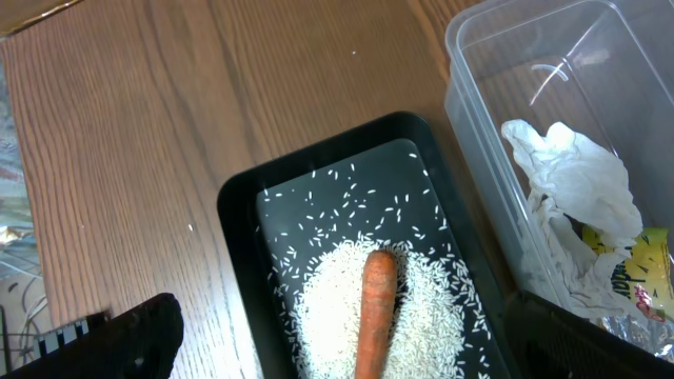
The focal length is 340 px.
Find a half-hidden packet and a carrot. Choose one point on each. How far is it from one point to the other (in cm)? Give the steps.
Half-hidden packet: at (642, 275), depth ~ 25.4 cm
Carrot: at (376, 306), depth ~ 26.7 cm
Offset across the image ~ 20.1 cm
Depth offset = 26.7 - 25.4 = 1.3 cm
Total distance = sqrt(offset across the image**2 + depth offset**2) = sqrt(20.1**2 + 1.3**2) = 20.1 cm
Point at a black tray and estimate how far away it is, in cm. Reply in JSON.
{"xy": [237, 200], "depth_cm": 30.4}
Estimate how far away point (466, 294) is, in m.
0.28
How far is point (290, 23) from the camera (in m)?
0.35
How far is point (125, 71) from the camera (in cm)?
37.1
